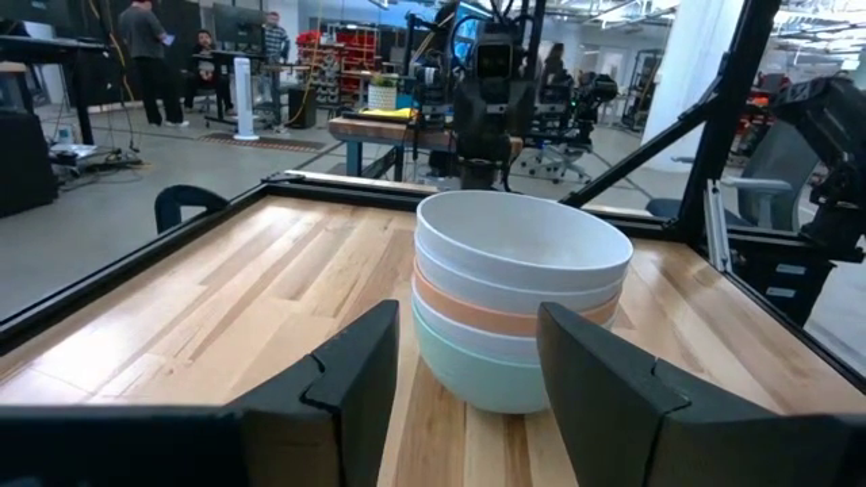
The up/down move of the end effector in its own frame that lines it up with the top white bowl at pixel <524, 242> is 7 cm down.
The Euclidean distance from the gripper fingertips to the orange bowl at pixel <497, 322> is 16 cm.
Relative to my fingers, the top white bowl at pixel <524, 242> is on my right.
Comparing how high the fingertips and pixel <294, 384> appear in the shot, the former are higher.
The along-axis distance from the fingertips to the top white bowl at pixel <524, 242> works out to 25 cm.
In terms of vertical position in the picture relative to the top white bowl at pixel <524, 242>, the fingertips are further down.
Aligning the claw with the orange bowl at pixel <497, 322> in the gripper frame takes 3 cm right and 8 cm down.
